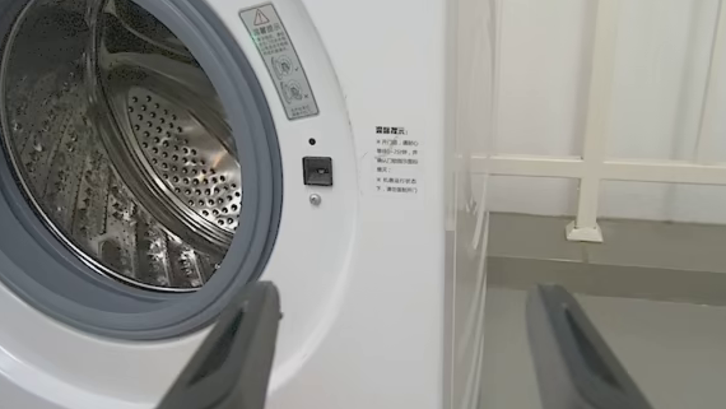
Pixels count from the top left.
Q: Need depth of the surface at (177, 334) from the camera. Tell me briefly.
A: Roughly 54.0 cm from the viewpoint.
Q: Kindly provide the distance between the surface at (396, 380) and the surface at (716, 154). Tell me briefly.
A: Looks like 99.5 cm.
Q: Which of these is closer to the viewer: the surface at (13, 102) or the surface at (716, 154)? Tell me briefly.
A: the surface at (13, 102)
Q: Estimate how far from the lens the surface at (27, 401) is. Tell me briefly.
A: 58.9 cm.
Q: The surface at (396, 380) — depth? Tell me briefly.
A: Approximately 46.8 cm.
Q: Tell me which of the surface at (418, 86) and the surface at (57, 297) is more distant from the lens. Tell me briefly.
A: the surface at (57, 297)
